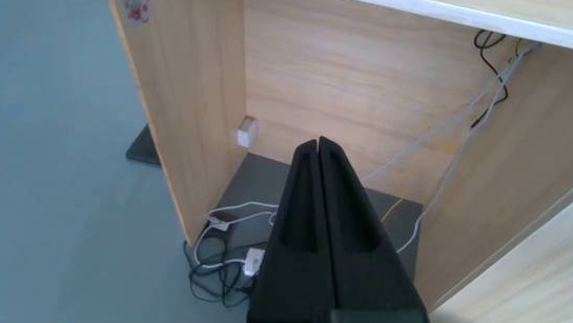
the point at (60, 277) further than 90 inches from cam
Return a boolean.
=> false
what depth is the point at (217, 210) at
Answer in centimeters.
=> 118.5 centimeters, roughly.
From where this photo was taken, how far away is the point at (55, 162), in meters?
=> Its depth is about 1.369 meters.
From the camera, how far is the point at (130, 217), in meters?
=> Depth: 1.238 meters.
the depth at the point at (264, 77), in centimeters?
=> The camera is 115.3 centimeters from the point at (264, 77).
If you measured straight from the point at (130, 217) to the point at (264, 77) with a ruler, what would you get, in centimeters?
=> It comes to 67.8 centimeters.
